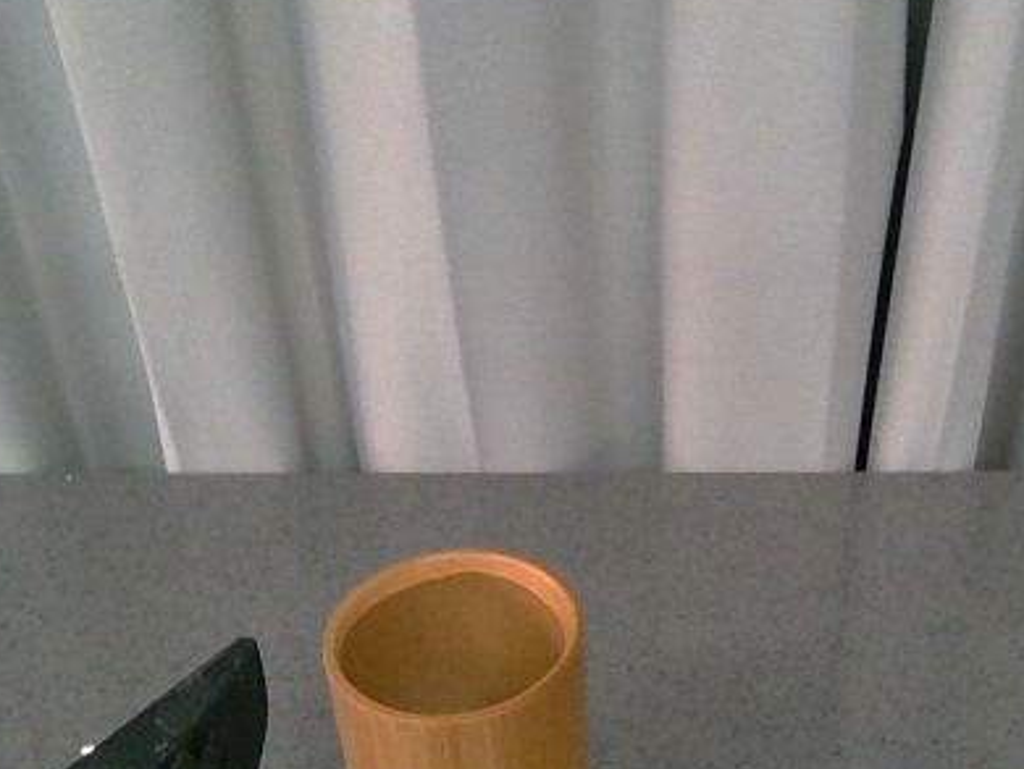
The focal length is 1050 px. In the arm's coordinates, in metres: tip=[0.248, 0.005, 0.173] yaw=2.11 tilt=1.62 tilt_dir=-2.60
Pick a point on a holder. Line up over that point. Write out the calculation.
Holder: at (460, 762)
Spot straight below the gripper: below the image
Error right in the image: about -0.050 m
Error up in the image: about 0.148 m
Image right, in the arm's axes = (cos(yaw), sin(yaw)) = (cos(2.11), sin(2.11)) = (-0.513, 0.858)
Image up, in the arm's axes = (-sin(yaw), cos(yaw)) = (-0.858, -0.513)
Move = error right * image right + error up * image up = -0.050 * (-0.513, 0.858) + 0.148 * (-0.858, -0.513) = (-0.101, -0.119) m
New position = tip + move = (0.248, 0.005) + (-0.101, -0.119) = (0.147, -0.114) m
Length of the move = sqrt((-0.101)^2 + (-0.119)^2) = 0.156 m
Already lined up (within 0.02 m)? 0.156 >= 0.02, so no
